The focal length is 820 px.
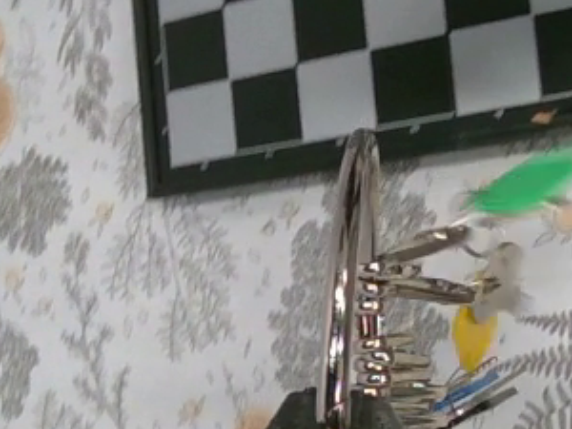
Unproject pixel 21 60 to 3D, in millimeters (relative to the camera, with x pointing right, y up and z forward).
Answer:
(-147, 85, 487)

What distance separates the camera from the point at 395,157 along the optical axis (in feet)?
1.20

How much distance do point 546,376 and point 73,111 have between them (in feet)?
0.95

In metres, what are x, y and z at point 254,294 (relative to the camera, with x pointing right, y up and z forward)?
(-0.015, -0.041, 0.411)

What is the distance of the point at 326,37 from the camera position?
1.260 ft

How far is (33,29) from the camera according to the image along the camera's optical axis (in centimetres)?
48.5

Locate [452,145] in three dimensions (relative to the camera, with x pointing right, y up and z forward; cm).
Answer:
(7.2, 2.9, 35.4)

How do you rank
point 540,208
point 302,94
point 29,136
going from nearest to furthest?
point 540,208, point 302,94, point 29,136

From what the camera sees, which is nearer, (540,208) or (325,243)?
(540,208)

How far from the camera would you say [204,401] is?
417 millimetres

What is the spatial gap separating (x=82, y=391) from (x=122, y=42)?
0.19m

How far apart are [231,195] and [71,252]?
0.10 meters

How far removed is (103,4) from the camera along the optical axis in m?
0.47

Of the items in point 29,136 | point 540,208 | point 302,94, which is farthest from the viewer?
point 29,136

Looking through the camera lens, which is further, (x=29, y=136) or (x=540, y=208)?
(x=29, y=136)

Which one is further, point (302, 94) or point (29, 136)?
point (29, 136)

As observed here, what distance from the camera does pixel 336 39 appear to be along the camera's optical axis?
1.252ft

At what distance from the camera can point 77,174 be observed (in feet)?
1.52

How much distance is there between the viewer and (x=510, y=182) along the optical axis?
36.1 cm

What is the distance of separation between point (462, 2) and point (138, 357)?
240 mm

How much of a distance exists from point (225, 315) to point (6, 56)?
0.20 meters

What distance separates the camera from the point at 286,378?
0.40 m

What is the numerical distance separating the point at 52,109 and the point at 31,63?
3.1cm
